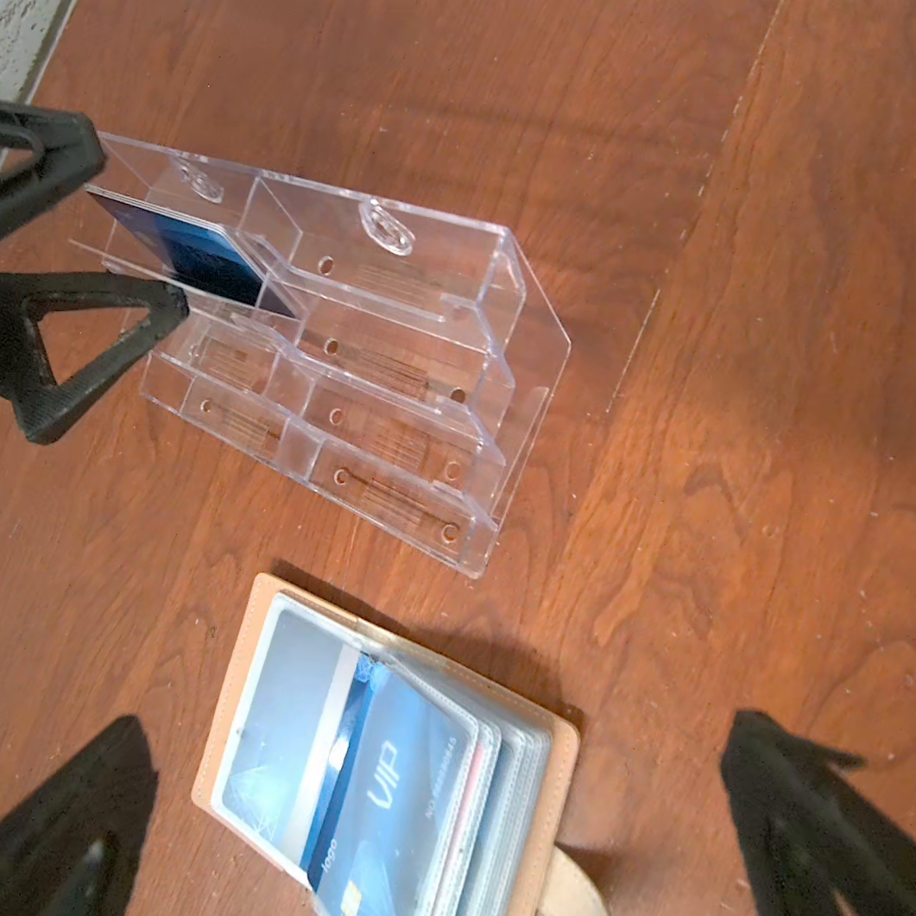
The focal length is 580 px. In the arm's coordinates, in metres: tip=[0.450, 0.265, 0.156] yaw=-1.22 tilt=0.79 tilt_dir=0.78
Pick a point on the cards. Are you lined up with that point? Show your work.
Cards: pixel (404, 792)
Going straight down, the gripper lands at: (587, 648)
Offset right in the picture ~ -0.064 m
Offset up in the picture ~ -0.047 m
Picture right, in the arm's axes = (cos(yaw), sin(yaw)) = (cos(-1.22), sin(-1.22)) = (0.344, -0.939)
Picture up, in the arm's axes = (-sin(yaw), cos(yaw)) = (0.939, 0.344)
Move = offset right * picture right + offset up * picture up = -0.064 * (0.344, -0.939) + (-0.047) * (0.939, 0.344) = (-0.066, 0.044) m
New position = tip + move = (0.450, 0.265) + (-0.066, 0.044) = (0.384, 0.309) m
Distance to move = sqrt((-0.066)**2 + 0.044**2) = 0.079 m
Lined up (within 0.02 m)? 0.079 >= 0.02, so no
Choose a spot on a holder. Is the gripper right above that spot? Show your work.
Holder: pixel (237, 700)
Going straight down, the gripper lands at: (587, 648)
Offset right in the picture ~ -0.164 m
Offset up in the picture ~ -0.029 m
Picture right, in the arm's axes = (cos(yaw), sin(yaw)) = (cos(-1.22), sin(-1.22)) = (0.344, -0.939)
Picture up, in the arm's axes = (-sin(yaw), cos(yaw)) = (0.939, 0.344)
Move = offset right * picture right + offset up * picture up = -0.164 * (0.344, -0.939) + (-0.029) * (0.939, 0.344) = (-0.084, 0.144) m
New position = tip + move = (0.450, 0.265) + (-0.084, 0.144) = (0.366, 0.409) m
Distance to move = sqrt((-0.084)**2 + 0.144**2) = 0.167 m
Lined up (within 0.02 m)? 0.167 >= 0.02, so no
